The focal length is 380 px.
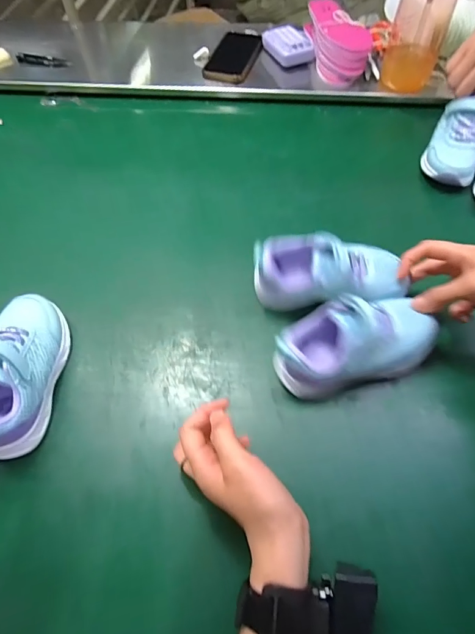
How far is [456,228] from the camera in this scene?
52.4 cm

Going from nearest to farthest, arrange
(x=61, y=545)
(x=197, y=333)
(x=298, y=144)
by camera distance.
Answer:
(x=61, y=545), (x=197, y=333), (x=298, y=144)

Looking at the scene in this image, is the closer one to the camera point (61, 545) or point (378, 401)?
point (61, 545)

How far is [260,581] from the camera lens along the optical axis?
257mm

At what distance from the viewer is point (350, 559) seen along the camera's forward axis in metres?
0.329

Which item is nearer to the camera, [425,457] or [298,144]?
[425,457]

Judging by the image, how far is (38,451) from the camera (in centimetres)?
37.7

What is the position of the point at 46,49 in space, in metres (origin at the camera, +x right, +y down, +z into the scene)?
(-0.504, -0.707, 1.004)

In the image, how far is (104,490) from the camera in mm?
357

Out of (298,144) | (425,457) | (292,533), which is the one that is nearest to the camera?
(292,533)

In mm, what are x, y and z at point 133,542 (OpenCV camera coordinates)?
(-92, 199, 336)

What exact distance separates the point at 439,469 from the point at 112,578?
31.6 cm

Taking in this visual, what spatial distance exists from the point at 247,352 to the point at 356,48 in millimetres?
563

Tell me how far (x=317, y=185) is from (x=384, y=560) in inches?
18.21

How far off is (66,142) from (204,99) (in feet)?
0.818

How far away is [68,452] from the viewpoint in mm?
376

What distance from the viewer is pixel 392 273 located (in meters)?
0.410

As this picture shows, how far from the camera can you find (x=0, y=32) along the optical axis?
989mm

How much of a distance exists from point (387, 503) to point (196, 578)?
0.595 feet

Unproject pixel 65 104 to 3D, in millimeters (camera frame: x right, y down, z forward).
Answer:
(-304, -375, 671)

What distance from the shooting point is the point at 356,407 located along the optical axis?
0.386 m

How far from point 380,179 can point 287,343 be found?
340mm

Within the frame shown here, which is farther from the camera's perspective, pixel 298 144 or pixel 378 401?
pixel 298 144
